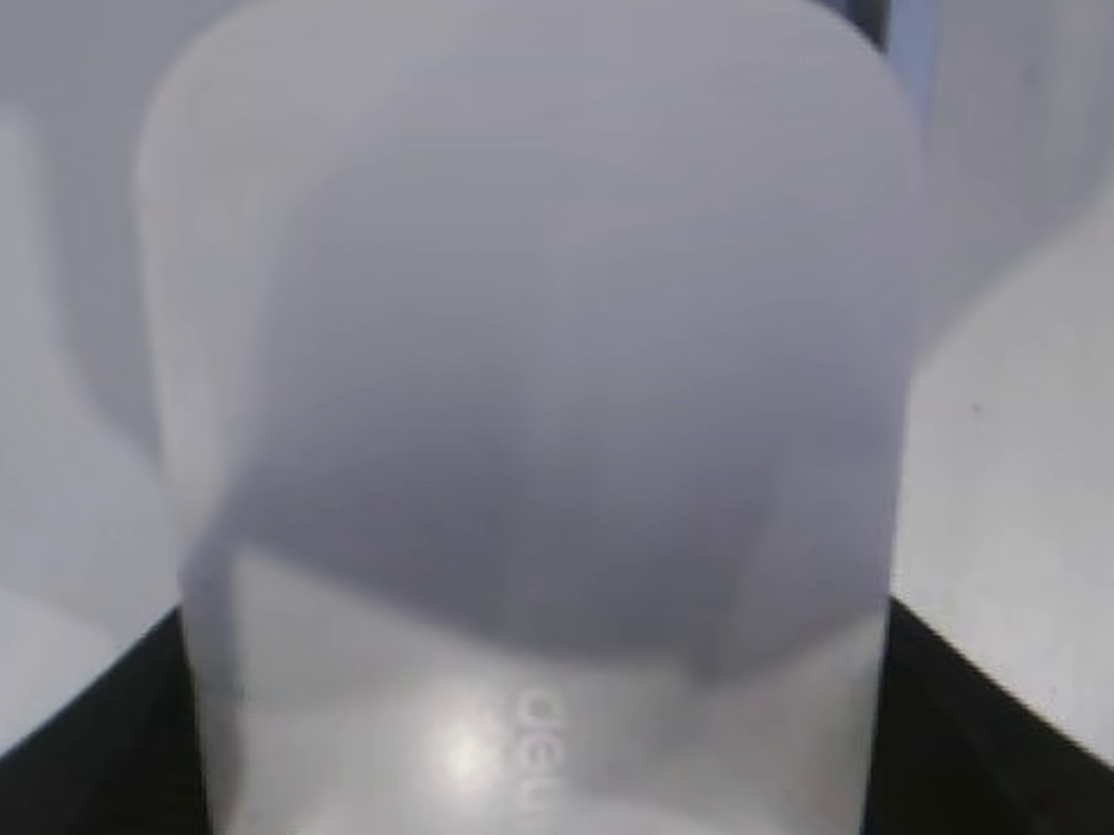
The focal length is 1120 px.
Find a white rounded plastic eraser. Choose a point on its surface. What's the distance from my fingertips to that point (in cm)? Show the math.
Where the fingertips would meet: at (537, 652), depth: about 12.1 cm
White rounded plastic eraser: at (532, 462), depth: about 9.1 cm
Forward = object depth - fingertip depth = 9.1 - 12.1 = -3.0 cm
Right of the fingertips: about 0.0 cm
Down from the fingertips: about -2.2 cm
Distance = sqrt(forward^2 + right^2 + down^2) = sqrt((-3.0)^2 + 0.0^2 + (-2.2)^2) = 3.7 cm
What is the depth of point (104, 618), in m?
0.133
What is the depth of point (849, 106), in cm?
8.3
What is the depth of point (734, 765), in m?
0.100
